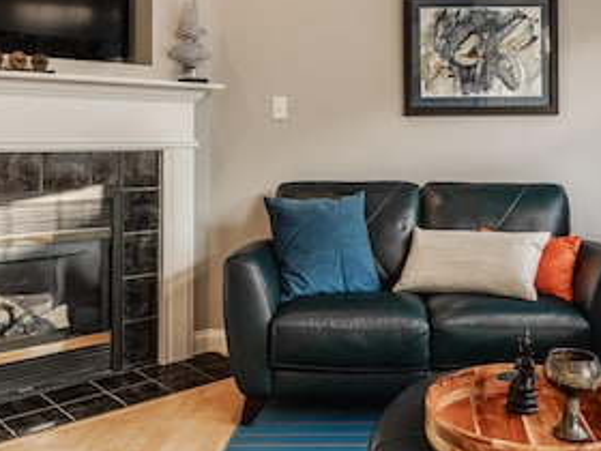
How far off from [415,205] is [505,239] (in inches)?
20.2

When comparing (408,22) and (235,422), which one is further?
(408,22)

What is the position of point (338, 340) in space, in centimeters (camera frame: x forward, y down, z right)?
(240, 42, 15)

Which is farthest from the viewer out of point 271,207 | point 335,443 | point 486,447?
point 271,207

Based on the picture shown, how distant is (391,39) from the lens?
3191 mm

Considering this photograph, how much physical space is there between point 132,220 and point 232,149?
23.7 inches

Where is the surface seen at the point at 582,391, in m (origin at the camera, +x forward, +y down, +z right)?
(1.33, 0.36, 0.61)

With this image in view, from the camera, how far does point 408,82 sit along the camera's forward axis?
10.4 ft

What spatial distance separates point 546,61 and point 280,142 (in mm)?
1428

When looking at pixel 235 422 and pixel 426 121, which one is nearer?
pixel 235 422

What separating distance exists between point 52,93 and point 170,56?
1.88 feet

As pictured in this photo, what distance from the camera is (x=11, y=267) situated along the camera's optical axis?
3.01m

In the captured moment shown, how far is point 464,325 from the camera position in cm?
237

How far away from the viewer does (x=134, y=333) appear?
10.6 ft

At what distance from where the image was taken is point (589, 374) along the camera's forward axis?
4.36 ft

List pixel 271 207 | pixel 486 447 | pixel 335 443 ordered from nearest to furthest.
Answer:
pixel 486 447 → pixel 335 443 → pixel 271 207

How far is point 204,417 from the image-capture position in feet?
8.67

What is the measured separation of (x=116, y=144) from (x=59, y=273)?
2.09 ft

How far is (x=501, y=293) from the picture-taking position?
2.53m

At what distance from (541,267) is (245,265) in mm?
1224

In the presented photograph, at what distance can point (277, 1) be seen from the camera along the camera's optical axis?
326cm

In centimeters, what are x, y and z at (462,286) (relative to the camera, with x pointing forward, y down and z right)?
(262, 25, 68)
